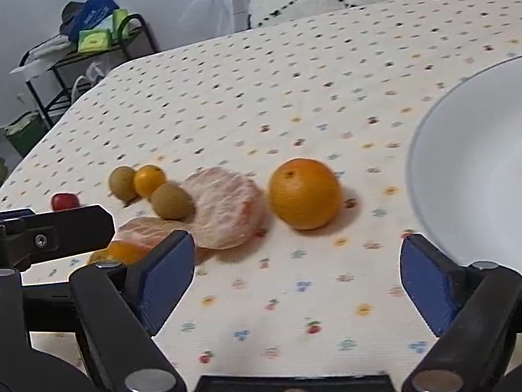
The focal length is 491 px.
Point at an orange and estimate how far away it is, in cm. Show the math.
Location: (304, 194)
Edges: (288, 160), (322, 227)
Span in pixels = √((322 - 288)² + (227 - 160)²) = 75 px
Real span ≈ 4.2 cm
Depth = focal length · real span / span in pixels = 491 · 4.2 / 75 = 27.5 cm
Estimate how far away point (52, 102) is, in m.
2.176
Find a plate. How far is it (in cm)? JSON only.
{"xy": [491, 216], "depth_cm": 23.7}
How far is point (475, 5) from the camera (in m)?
0.479
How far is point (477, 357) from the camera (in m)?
0.062
